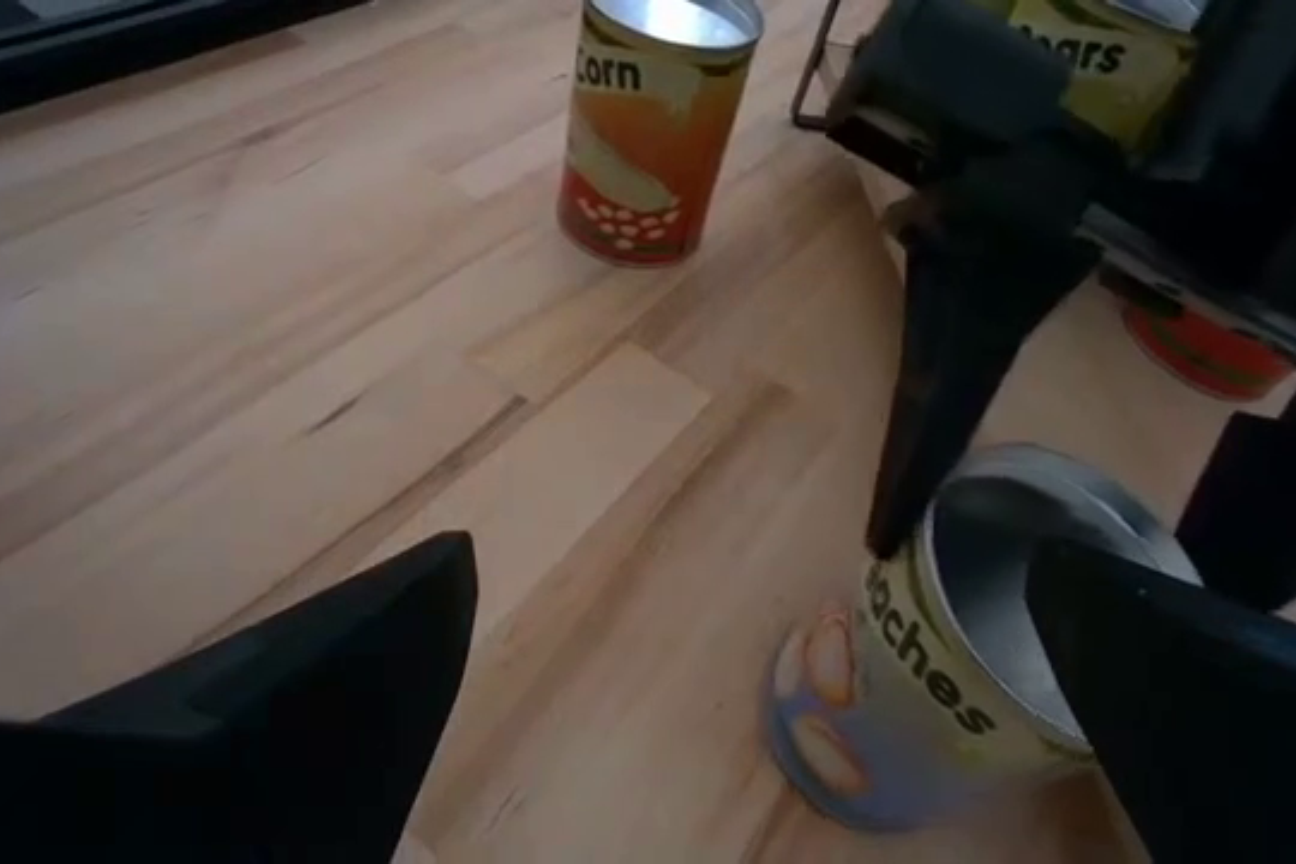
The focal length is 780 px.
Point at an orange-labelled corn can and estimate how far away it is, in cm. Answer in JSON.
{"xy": [661, 58], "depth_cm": 26.8}
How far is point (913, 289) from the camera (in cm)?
18.3
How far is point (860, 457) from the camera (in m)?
0.30
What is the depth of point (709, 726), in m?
0.23
